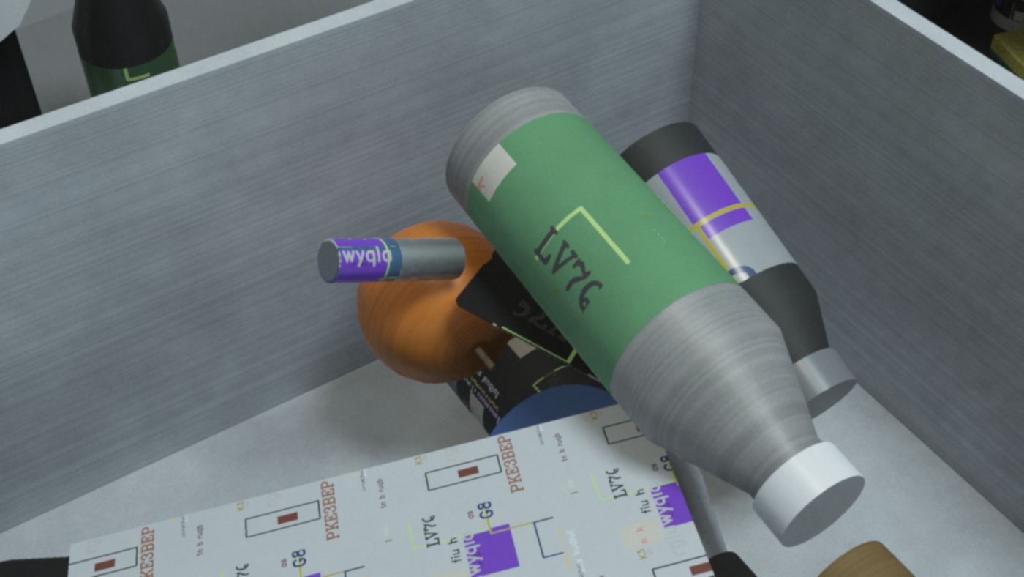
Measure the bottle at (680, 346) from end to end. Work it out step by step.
Physical span ≈ 17.4 cm
Edge pixels: (472, 120), (837, 518)
Apparent span = √((837 - 472)² + (518 - 120)²) = 540 px
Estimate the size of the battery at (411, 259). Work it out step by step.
Physical span ≈ 5.2 cm
Edge pixels: (317, 261), (465, 259)
Apparent span = √((465 - 317)² + (261 - 259)²) = 148 px
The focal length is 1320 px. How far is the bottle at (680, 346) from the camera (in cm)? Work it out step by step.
Depth = focal length × physical span / apparent span = 1320 × 17.4 / 540 = 42.5 cm
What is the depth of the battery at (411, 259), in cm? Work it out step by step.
Depth = focal length × physical span / apparent span = 1320 × 5.2 / 148 = 46.4 cm
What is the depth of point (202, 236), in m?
0.473
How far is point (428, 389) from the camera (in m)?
0.555
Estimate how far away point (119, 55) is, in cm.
59.8
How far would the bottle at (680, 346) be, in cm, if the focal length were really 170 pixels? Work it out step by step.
Depth = focal length × physical span / apparent span = 170 × 17.4 / 540 = 5.5 cm
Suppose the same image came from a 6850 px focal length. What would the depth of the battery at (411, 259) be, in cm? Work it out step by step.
Depth = focal length × physical span / apparent span = 6850 × 5.2 / 148 = 240.7 cm
